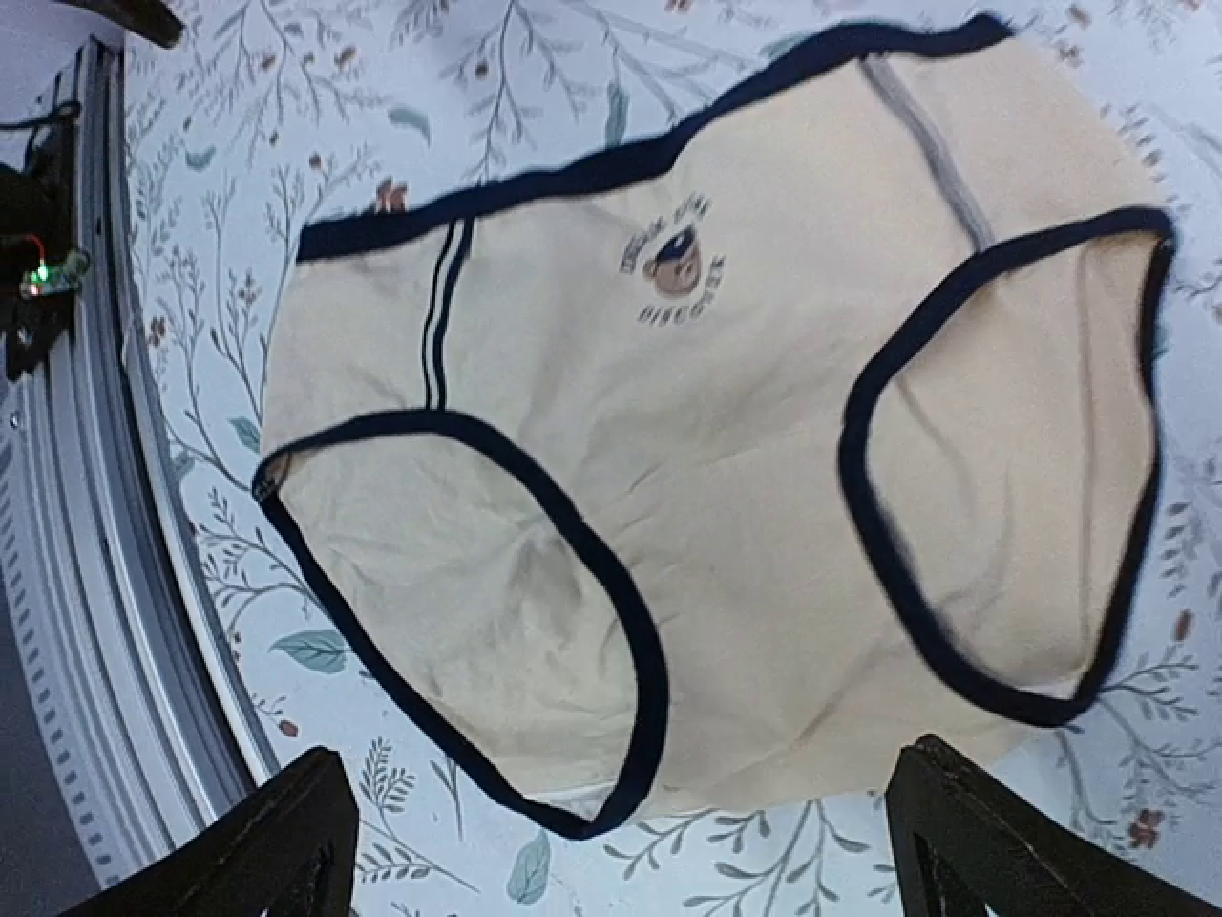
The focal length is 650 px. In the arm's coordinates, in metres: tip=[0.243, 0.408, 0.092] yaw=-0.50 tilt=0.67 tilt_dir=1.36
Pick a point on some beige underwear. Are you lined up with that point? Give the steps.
Beige underwear: pixel (711, 459)
Spot straight below the gripper: (683, 703)
Offset right in the image ≈ 0.010 m
Offset up in the image ≈ 0.066 m
Image right, in the arm's axes = (cos(yaw), sin(yaw)) = (cos(-0.50), sin(-0.50)) = (0.878, -0.479)
Image up, in the arm's axes = (-sin(yaw), cos(yaw)) = (0.479, 0.878)
Move = offset right · image right + offset up · image up = 0.010 · (0.878, -0.479) + 0.066 · (0.479, 0.878) = (0.040, 0.053) m
Target = tip + move = (0.243, 0.408) + (0.040, 0.053) = (0.283, 0.461) m
Length of the move = √(0.040² + 0.053²) = 0.066 m
Lined up (within 0.02 m)? 0.066 ≥ 0.02, so no
